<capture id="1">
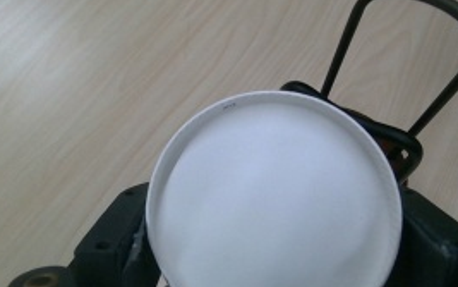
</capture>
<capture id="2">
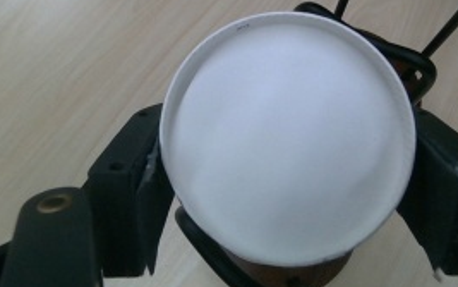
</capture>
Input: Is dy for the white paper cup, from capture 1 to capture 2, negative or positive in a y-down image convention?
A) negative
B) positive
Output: A
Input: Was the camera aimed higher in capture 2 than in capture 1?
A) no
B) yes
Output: A
